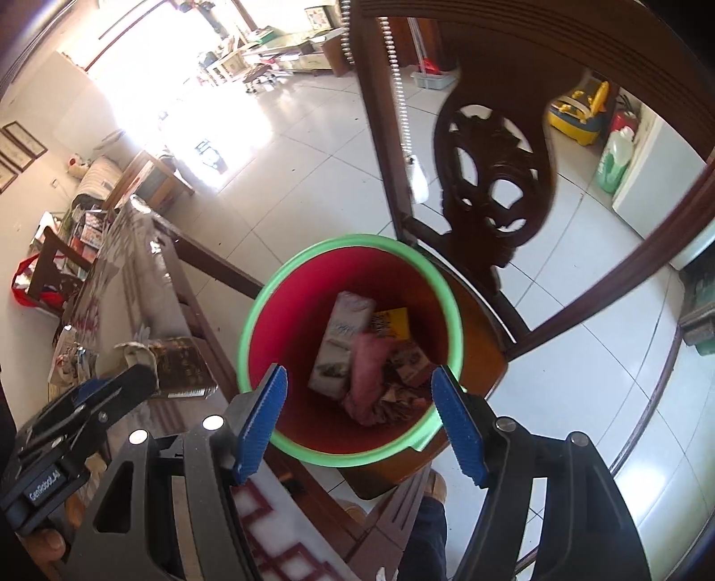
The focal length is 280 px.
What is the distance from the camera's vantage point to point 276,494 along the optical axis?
187 millimetres

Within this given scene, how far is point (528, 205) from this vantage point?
232mm

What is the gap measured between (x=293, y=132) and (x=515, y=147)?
1822mm

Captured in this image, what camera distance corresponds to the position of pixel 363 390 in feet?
1.181

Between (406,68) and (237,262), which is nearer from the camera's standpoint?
(237,262)

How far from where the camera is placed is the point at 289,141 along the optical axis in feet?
5.142

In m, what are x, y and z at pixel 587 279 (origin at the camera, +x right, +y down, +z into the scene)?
(0.876, -0.083, 0.780)

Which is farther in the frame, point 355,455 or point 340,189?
point 340,189

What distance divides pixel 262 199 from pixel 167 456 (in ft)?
5.205

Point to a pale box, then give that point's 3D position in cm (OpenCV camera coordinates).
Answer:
(342, 344), at (-2.3, 6.1, 38.5)

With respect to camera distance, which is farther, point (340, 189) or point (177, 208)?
point (177, 208)

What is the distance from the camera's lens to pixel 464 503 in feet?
2.200

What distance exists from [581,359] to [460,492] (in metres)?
0.611

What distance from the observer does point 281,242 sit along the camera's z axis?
4.119 feet

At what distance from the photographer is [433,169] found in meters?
1.135

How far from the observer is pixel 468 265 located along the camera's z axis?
410 millimetres

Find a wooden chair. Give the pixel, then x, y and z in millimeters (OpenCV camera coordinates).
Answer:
[489,170], at (143, -142, 250)

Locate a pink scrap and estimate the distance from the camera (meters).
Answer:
[369, 376], 0.361 meters

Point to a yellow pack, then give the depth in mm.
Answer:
(393, 323), 416 mm

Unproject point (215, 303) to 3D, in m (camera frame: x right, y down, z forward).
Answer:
(-0.732, 0.012, 1.269)

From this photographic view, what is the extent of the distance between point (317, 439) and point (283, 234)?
114.4cm
